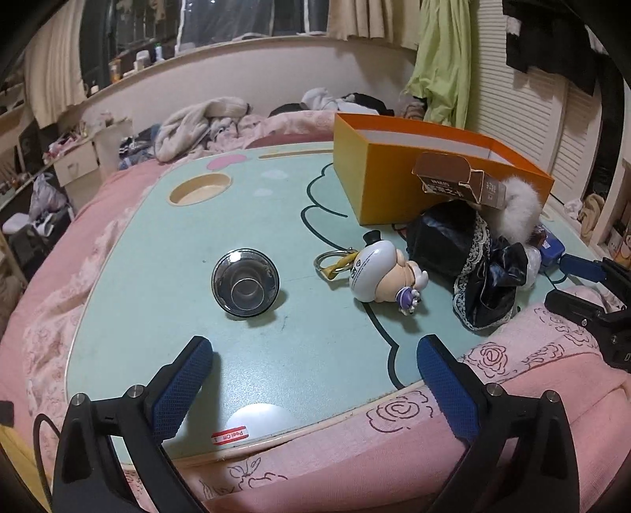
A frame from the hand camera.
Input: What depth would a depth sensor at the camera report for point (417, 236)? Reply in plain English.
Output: From the lens, point (417, 236) is about 13.7 cm away.
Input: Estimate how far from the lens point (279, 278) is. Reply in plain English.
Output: The image puts point (279, 278) at a depth of 14.8 cm.
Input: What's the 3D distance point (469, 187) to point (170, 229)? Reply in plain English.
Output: The direct distance between point (469, 187) and point (170, 229) works out to 22.9 cm.
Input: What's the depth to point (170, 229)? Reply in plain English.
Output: Point (170, 229) sits 19.2 cm from the camera.
